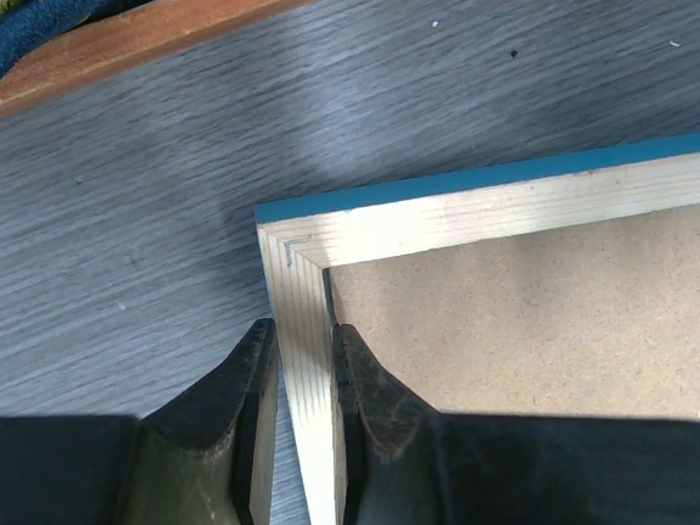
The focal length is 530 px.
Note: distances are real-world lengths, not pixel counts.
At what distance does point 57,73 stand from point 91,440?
75 mm

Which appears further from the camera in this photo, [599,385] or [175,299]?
[599,385]

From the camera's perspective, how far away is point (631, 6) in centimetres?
14.7

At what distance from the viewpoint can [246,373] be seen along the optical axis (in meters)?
0.100

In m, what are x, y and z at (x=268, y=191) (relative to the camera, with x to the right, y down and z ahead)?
(-0.023, -0.020, 0.147)

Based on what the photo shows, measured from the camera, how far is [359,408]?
8.4cm

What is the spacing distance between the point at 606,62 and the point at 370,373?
113mm

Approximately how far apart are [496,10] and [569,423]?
5.22 inches

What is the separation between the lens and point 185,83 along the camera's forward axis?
133 mm

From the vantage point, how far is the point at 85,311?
5.88 inches

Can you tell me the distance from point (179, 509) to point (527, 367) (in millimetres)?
145

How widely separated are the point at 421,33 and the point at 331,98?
0.028m

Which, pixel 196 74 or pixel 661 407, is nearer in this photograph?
pixel 196 74

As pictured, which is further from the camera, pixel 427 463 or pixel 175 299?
pixel 175 299

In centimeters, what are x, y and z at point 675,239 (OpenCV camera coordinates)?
(9.7, -0.7, 16.4)

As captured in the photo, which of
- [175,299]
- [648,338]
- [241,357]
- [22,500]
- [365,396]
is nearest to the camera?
[22,500]

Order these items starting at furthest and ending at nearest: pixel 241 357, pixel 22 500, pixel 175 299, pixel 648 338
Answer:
pixel 648 338
pixel 175 299
pixel 241 357
pixel 22 500

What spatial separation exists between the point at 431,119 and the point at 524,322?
0.068 meters

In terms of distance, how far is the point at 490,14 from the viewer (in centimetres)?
14.1

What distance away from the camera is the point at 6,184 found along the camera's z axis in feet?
0.436

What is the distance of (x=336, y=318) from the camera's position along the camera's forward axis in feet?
0.513

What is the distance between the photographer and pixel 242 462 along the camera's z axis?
0.065 m

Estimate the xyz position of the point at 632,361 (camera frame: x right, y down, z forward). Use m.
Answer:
(0.091, 0.032, 0.177)
